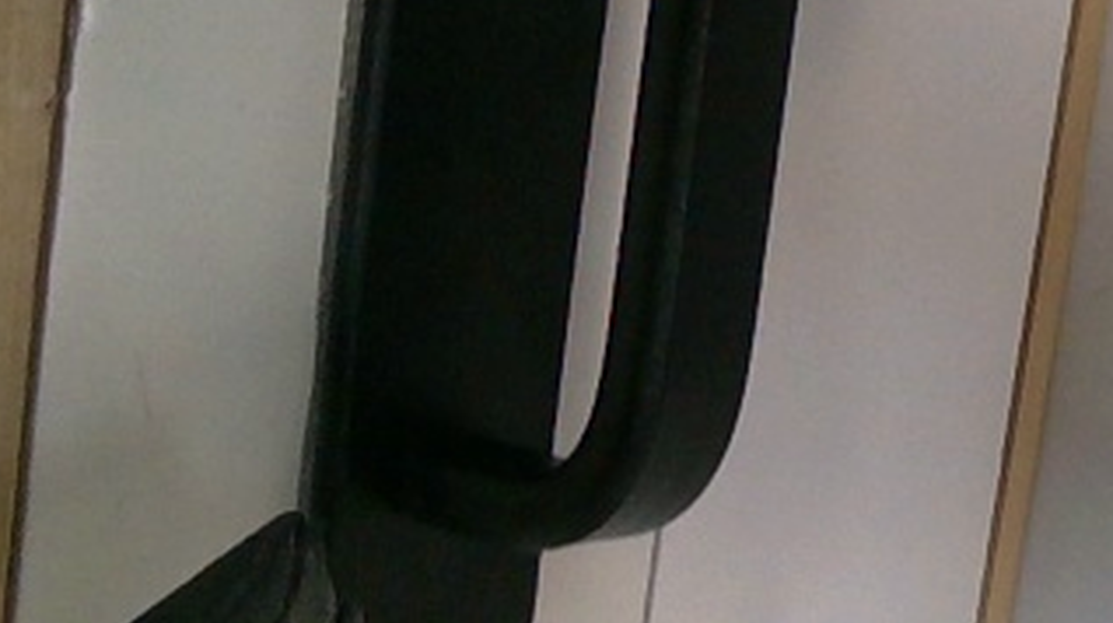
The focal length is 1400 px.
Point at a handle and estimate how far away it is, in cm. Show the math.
Pixel: (439, 484)
Edge pixels: (362, 45), (782, 98)
Apparent size = √((782 - 362)² + (98 - 45)²) = 423 px
True size ≈ 3.8 cm
Distance = focal length · true size / apparent size = 1400 · 3.8 / 423 = 12.6 cm
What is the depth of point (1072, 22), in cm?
25.8
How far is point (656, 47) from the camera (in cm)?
11.5
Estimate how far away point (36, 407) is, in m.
0.108
